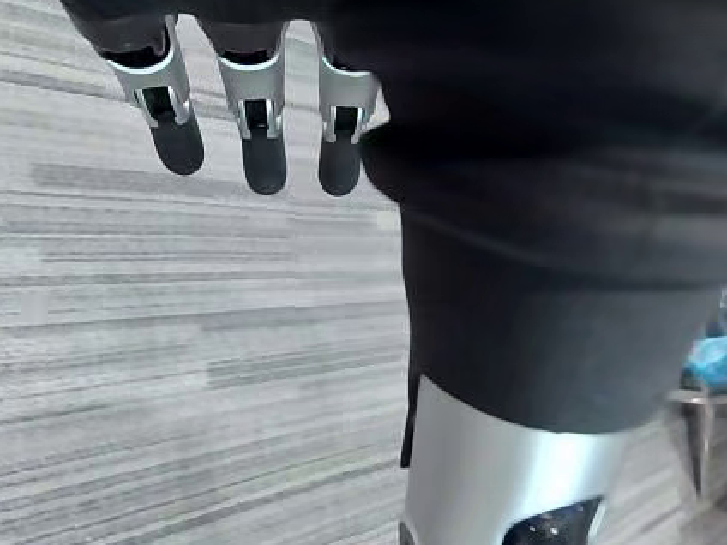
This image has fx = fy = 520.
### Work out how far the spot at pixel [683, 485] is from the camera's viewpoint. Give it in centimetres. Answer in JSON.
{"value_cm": 130.6}

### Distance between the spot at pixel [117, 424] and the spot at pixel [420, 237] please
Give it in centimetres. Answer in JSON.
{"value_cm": 61.3}

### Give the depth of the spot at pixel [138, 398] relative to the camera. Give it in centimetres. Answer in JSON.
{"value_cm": 59.6}

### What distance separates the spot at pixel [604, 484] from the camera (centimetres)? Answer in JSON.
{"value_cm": 6.4}

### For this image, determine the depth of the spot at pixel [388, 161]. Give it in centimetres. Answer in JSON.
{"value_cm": 6.3}

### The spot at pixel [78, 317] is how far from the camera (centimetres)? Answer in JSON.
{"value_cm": 57.6}

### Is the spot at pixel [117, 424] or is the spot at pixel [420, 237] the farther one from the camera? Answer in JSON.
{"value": "spot at pixel [117, 424]"}

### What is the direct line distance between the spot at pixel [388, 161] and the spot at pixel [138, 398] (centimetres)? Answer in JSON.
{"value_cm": 61.4}

